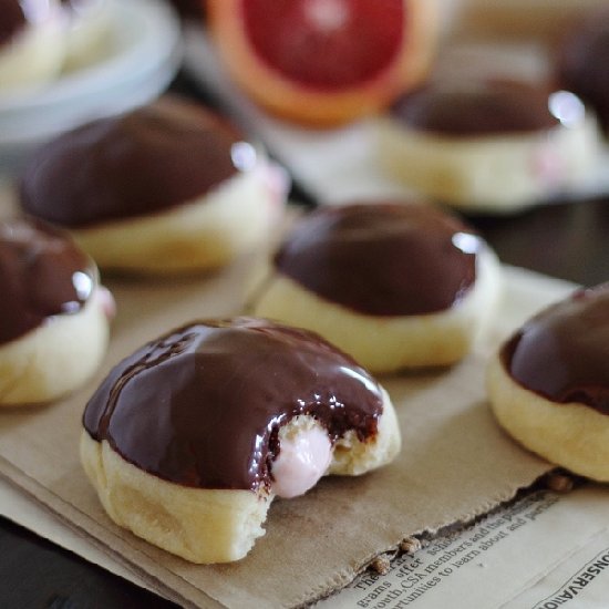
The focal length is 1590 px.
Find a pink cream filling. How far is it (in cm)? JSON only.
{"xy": [301, 463], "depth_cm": 37.1}
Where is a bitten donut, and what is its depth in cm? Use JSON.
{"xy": [227, 431], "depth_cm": 36.1}
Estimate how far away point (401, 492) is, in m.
0.387
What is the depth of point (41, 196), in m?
0.487
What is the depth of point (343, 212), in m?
0.457
